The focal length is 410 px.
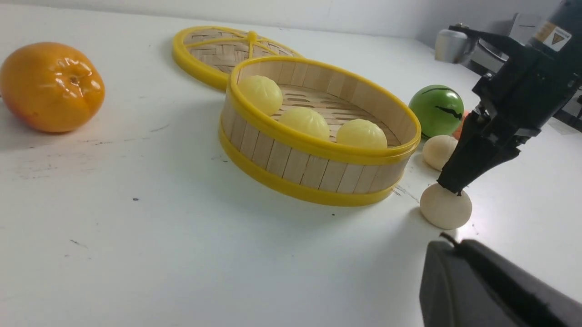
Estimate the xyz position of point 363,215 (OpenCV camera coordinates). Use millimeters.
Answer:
(70, 47, 408)

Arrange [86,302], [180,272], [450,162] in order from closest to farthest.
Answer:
[86,302], [180,272], [450,162]

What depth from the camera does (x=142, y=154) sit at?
390mm

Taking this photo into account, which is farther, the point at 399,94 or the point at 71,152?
the point at 399,94

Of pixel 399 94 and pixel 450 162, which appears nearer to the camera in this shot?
pixel 450 162

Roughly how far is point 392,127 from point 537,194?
0.222m

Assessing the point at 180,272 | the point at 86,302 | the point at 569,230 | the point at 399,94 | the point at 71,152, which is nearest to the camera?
the point at 86,302

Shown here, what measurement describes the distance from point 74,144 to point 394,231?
1.018 feet

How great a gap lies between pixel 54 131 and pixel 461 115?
488 mm

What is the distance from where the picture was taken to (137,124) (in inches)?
16.85

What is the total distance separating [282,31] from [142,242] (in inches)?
25.43

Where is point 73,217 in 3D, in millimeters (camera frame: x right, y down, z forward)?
(-164, 37, 307)

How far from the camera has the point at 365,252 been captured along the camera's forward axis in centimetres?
36.4

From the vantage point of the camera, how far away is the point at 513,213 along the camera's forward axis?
49.2cm

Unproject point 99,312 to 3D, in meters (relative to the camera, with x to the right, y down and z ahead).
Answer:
(-0.119, 0.089, 0.254)

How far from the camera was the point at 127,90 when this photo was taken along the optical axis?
1.573 feet

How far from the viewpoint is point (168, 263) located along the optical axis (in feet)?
0.974

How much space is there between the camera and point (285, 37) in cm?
81.9

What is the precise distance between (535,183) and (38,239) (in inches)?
23.26

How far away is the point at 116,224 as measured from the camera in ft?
1.027

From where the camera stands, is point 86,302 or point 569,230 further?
point 569,230

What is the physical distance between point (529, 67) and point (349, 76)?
9.86 inches

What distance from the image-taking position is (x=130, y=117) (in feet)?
1.427
